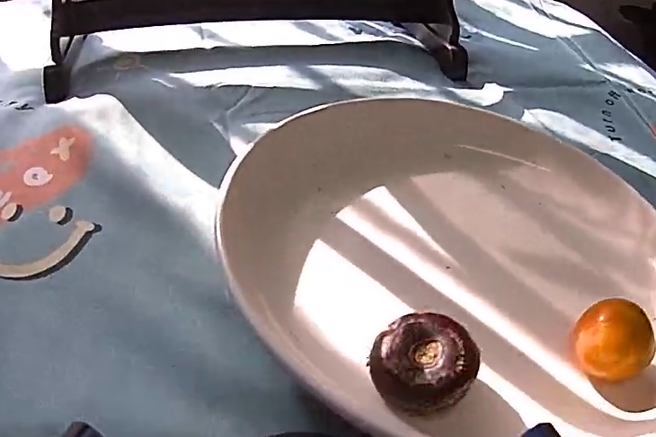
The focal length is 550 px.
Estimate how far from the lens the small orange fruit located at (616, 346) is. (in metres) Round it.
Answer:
0.21 metres
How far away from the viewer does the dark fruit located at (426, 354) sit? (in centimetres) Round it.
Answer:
21 centimetres
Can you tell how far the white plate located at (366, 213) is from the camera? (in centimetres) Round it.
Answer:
30 centimetres
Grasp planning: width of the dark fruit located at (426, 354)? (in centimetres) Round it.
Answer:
4 centimetres
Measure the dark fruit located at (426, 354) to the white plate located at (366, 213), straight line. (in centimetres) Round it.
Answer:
11 centimetres
